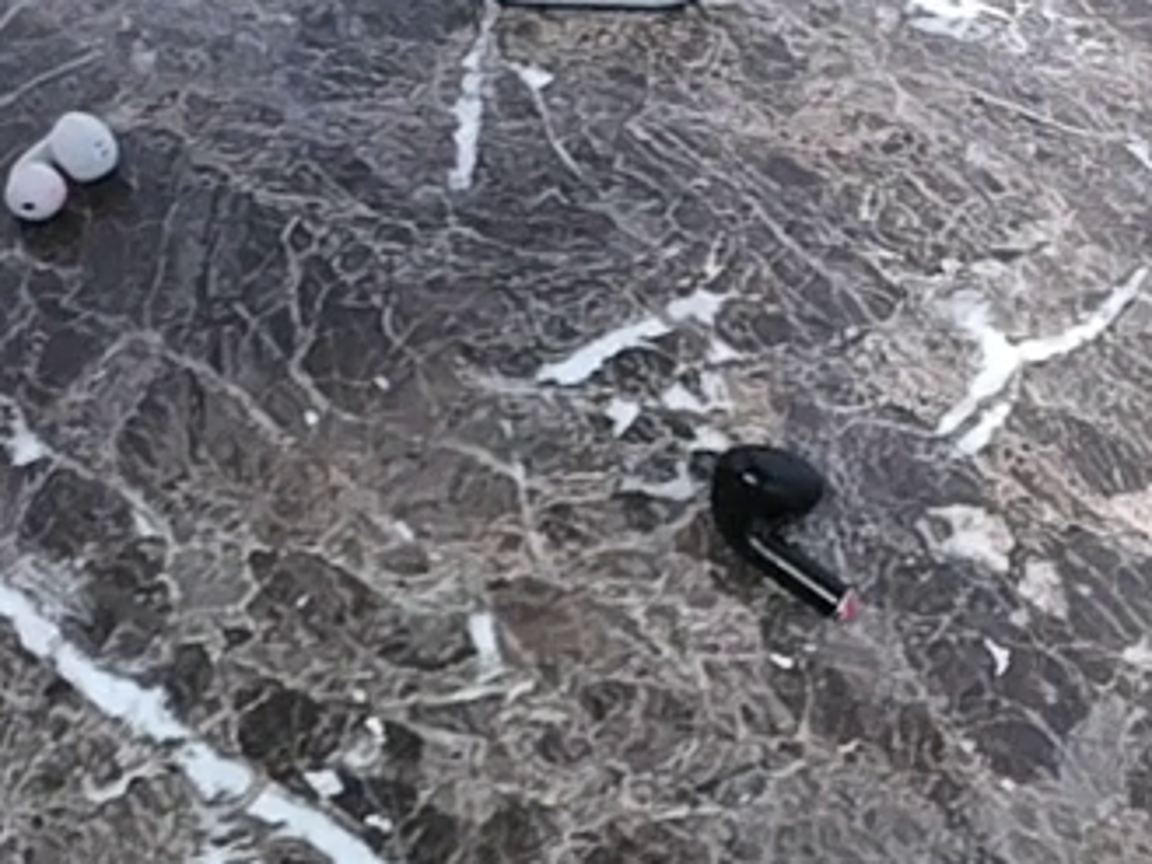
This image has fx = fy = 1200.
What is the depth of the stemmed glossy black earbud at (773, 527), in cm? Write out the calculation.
Real size ≈ 2.3 cm
Edge pixels: (758, 446), (786, 590)
Size in pixels = √((786 - 758)² + (590 - 446)²) = 147 px
Distance from the camera = focal length · real size / size in pixels = 1200 · 2.3 / 147 = 18.8 cm
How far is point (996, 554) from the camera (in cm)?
18.5
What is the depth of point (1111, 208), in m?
0.229
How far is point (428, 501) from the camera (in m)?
0.200
